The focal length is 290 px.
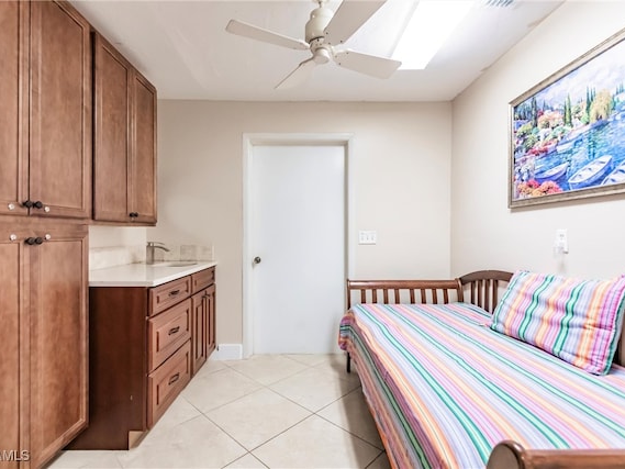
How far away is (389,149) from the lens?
2736 millimetres

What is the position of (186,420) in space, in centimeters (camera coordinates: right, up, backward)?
(-79, -116, -179)

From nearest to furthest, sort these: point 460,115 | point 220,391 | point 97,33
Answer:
point 97,33
point 220,391
point 460,115

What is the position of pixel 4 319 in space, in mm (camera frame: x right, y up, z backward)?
(-1207, -331, -1112)

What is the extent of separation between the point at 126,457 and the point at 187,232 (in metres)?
1.66

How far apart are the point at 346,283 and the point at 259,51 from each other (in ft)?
6.32

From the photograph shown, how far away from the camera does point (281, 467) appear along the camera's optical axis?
144 centimetres

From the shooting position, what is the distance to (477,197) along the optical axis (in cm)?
233

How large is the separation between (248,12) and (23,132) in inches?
47.2

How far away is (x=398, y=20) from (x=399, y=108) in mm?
1120

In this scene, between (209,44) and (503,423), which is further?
(209,44)

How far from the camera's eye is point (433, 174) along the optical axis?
9.02 feet

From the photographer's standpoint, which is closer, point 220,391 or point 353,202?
point 220,391

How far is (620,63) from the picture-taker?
49.0 inches

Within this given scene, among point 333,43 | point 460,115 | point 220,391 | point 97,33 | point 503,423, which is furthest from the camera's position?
point 460,115

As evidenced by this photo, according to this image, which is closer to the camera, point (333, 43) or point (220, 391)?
point (333, 43)

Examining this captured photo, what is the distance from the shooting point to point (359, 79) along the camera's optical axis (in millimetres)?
2277

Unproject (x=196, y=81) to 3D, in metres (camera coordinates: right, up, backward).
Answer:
(-0.93, 1.22, -2.31)

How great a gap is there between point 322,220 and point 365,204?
1.41 feet

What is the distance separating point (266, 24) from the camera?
1633 mm

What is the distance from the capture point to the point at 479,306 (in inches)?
89.4

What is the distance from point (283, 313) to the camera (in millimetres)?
2824

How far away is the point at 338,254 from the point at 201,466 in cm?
188
